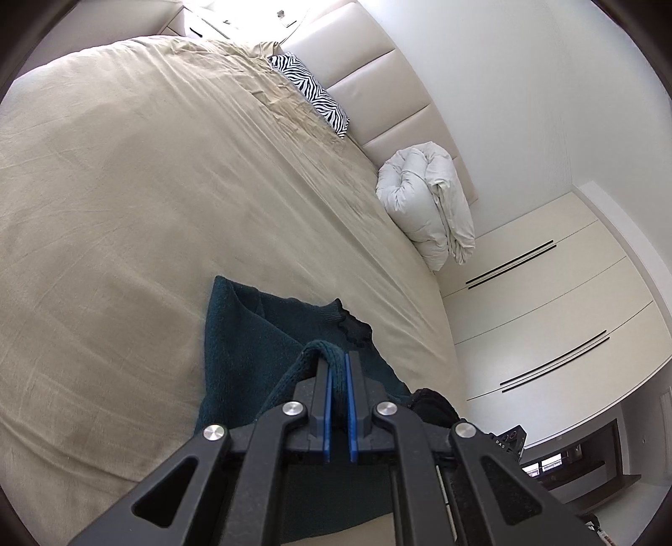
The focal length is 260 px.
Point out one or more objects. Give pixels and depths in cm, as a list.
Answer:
- wrinkled beige bedsheet (146, 202): 19.2 cm
- dark teal knitted sweater (251, 348): 23.4 cm

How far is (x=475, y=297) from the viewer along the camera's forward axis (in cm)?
192.9

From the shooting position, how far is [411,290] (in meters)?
0.931

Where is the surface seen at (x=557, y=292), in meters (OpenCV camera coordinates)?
(1.694, 0.029, 1.438)

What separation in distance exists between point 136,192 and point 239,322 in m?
0.173

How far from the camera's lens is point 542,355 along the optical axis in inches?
52.59

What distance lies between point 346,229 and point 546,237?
212.1cm

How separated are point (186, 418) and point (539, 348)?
200.2cm

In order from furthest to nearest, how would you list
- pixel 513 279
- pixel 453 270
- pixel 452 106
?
pixel 453 270
pixel 513 279
pixel 452 106

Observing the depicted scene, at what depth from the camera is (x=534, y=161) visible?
1.510 m

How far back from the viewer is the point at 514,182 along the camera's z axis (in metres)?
1.699

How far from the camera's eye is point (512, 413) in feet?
4.260

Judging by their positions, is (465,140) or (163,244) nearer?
(163,244)

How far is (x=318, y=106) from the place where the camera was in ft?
3.504

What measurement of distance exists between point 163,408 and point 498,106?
2.239m

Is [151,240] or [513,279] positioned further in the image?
[513,279]

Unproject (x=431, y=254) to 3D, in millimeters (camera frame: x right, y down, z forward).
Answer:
(534, -195, 1383)

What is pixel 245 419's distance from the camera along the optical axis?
193mm
